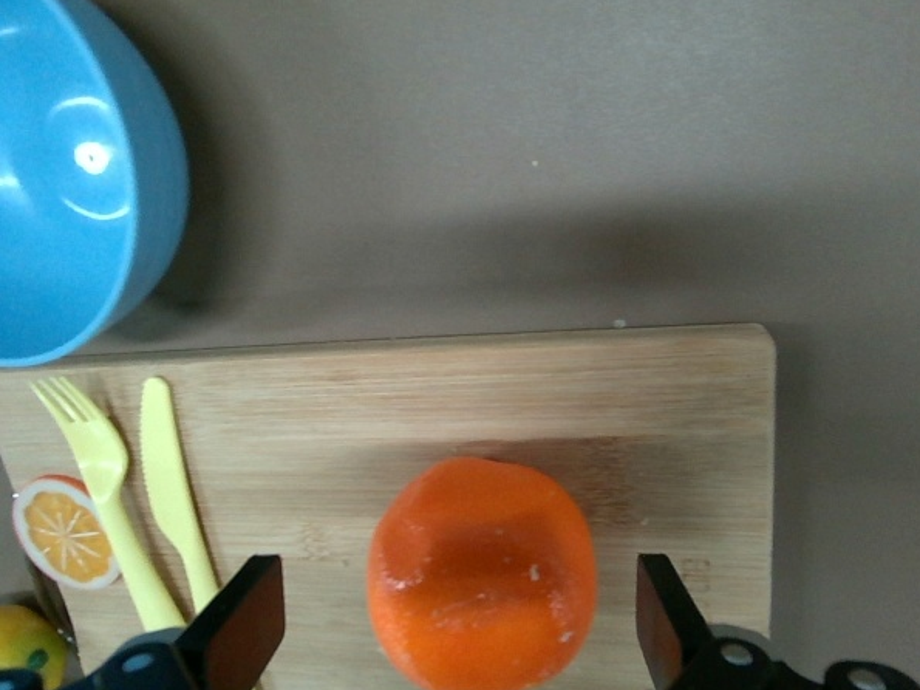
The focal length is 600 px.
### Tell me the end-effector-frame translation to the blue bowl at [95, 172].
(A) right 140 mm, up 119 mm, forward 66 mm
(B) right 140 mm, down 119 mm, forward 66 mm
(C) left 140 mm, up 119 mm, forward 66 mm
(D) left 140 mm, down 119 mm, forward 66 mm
C

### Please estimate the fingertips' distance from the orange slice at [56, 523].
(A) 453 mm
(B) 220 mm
B

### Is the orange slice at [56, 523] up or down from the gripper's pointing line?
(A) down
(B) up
A

